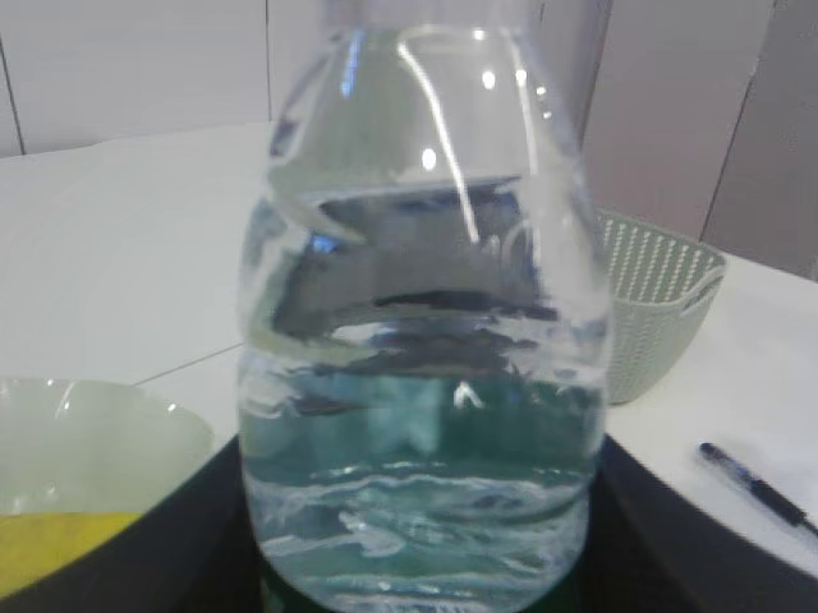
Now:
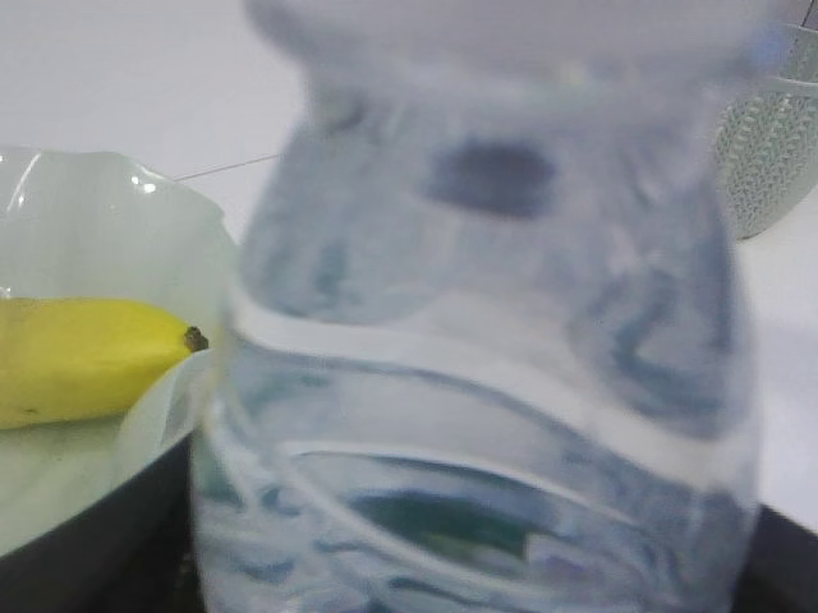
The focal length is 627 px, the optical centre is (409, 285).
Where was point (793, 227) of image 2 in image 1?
[665, 389]
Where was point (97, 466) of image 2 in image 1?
out of view
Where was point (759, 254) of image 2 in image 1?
[634, 417]
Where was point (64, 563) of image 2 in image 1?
on the gripper
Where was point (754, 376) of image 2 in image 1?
hidden
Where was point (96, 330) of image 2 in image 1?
hidden
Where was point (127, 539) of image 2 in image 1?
on the gripper
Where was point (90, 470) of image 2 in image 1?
out of view
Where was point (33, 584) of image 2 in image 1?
on the gripper
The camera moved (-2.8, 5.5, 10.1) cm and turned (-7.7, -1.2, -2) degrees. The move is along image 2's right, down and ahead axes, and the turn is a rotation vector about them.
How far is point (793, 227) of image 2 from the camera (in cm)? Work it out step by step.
Match in image 1: (665, 389)
Lens distortion: small
Without the rotation = (665, 389) rotated by (7.7, 1.2, 2) degrees = (674, 313)
Parallax in x = 674 - 793 = -119 px
Pixels from centre = 674 - 409 = 265 px
Depth = (focal length * move right - pixels from centre * move ahead) / parallax = (627 * (-2.8) - 265 * 10.1) / (-119) = (-1755.6 - 2676.5) / (-119) = -4432.1 / (-119) = 37.2 cm
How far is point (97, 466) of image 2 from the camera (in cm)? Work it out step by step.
Match in image 1: out of view, so can't triangulate
Estimated depth ~ 19.6 cm
